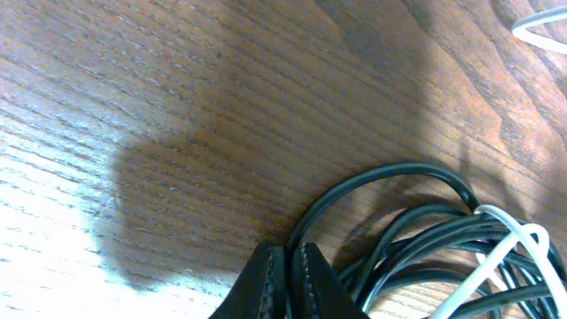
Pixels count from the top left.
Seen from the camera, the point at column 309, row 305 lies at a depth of 2.5 inches.
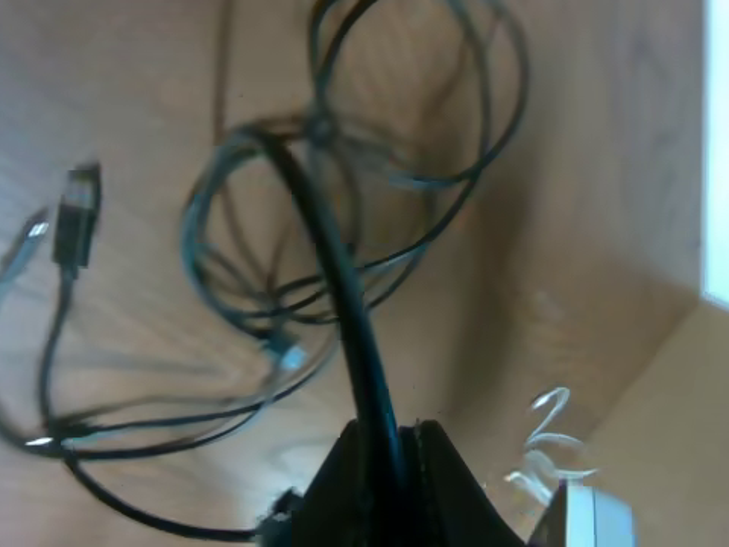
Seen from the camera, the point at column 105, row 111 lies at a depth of 8.8 inches.
